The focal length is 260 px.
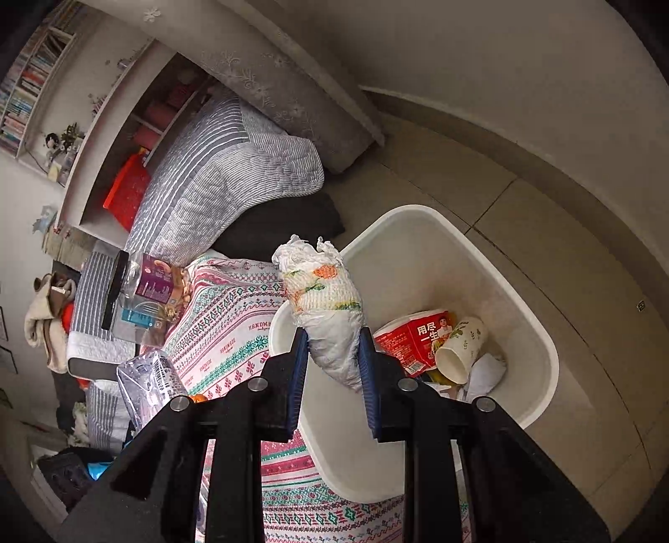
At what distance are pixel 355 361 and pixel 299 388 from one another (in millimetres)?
36

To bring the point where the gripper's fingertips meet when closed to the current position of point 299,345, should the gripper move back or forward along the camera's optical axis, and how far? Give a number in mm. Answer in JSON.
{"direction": "back", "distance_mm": 27}

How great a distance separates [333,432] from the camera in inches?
9.10

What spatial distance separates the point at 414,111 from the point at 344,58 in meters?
0.269

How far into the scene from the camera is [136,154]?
69.2 centimetres

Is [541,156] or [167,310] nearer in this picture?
[541,156]

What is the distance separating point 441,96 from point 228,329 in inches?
23.90

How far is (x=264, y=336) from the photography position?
299mm

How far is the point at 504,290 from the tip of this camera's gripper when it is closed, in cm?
12.9

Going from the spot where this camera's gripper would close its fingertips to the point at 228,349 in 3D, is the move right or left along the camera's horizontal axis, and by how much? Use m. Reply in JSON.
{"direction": "left", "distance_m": 0.146}

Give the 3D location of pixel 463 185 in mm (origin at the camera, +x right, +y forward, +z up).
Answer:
(277, 482, 188)

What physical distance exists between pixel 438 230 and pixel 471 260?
4.4 cm

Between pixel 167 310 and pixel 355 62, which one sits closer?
pixel 167 310

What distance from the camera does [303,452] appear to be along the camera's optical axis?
0.682 feet

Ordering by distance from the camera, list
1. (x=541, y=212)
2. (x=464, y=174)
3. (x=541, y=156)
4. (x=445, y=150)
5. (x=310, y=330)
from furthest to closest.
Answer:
1. (x=445, y=150)
2. (x=464, y=174)
3. (x=541, y=212)
4. (x=541, y=156)
5. (x=310, y=330)

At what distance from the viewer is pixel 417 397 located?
0.070 metres

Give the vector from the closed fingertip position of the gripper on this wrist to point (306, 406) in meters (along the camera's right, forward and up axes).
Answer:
(-0.030, 0.104, -0.097)

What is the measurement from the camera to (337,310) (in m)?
0.114

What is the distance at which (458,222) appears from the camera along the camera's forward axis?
0.469 meters

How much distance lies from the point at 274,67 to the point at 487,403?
58.4 centimetres

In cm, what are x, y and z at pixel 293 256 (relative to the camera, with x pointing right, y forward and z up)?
(-2.1, 12.9, 0.9)

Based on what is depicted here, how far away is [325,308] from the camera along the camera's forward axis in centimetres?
11.5

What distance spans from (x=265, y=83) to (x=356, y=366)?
1.780 feet

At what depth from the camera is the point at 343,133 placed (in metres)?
0.551

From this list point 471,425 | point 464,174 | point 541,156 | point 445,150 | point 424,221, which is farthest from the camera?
point 445,150

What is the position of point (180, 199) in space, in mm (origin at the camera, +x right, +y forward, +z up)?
(-274, 386, 131)
